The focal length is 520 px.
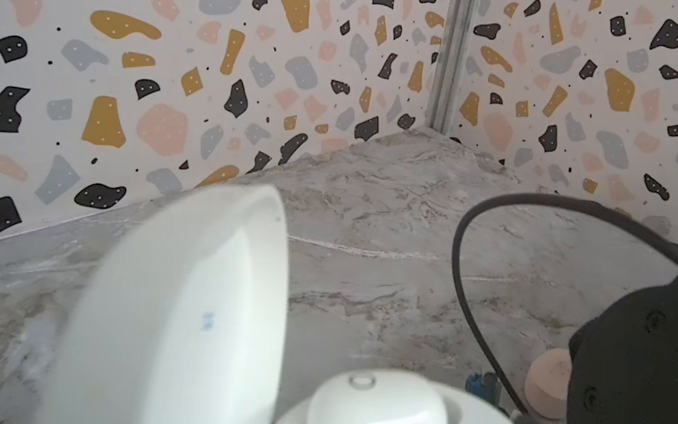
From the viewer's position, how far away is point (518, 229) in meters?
0.63

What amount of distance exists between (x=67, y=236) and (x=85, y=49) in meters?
0.16

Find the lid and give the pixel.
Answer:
(160, 392)

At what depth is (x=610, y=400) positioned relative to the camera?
0.13 meters

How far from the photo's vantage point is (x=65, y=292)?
453 mm

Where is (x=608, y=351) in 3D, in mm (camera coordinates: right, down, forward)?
(74, 35, 138)

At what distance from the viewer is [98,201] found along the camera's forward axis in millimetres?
576

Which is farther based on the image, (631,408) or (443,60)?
(443,60)

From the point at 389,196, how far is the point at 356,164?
8.2cm

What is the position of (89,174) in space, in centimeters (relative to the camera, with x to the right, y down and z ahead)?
(-24.9, -3.9, 55.6)

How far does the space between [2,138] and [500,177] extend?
60.0cm

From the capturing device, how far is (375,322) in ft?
1.53

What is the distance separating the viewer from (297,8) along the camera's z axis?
2.075 ft

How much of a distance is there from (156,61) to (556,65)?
57.4 centimetres

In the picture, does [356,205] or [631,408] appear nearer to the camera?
[631,408]

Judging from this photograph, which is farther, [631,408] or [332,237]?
[332,237]

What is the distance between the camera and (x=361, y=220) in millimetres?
602

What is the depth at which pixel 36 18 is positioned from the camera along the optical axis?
1.503 feet
